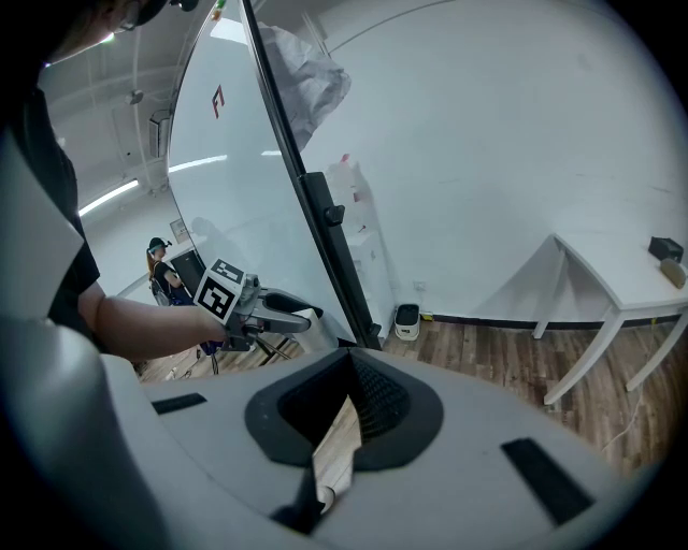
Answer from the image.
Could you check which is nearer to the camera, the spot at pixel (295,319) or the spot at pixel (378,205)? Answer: The spot at pixel (295,319).
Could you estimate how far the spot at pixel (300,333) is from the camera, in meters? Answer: Around 0.290 meters.
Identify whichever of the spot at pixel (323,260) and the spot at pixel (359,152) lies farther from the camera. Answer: The spot at pixel (359,152).
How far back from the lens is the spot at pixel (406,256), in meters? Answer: Around 1.088 meters.
